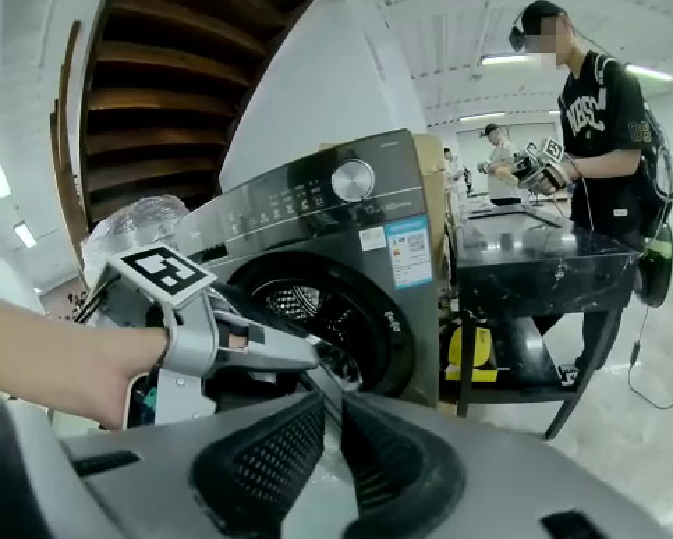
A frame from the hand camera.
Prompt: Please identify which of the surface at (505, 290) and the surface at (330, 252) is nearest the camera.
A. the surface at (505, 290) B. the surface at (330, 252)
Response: B

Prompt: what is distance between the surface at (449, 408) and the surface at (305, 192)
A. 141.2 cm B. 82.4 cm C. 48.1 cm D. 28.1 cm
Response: B

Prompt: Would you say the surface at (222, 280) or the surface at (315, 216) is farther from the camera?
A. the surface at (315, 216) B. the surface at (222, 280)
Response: B

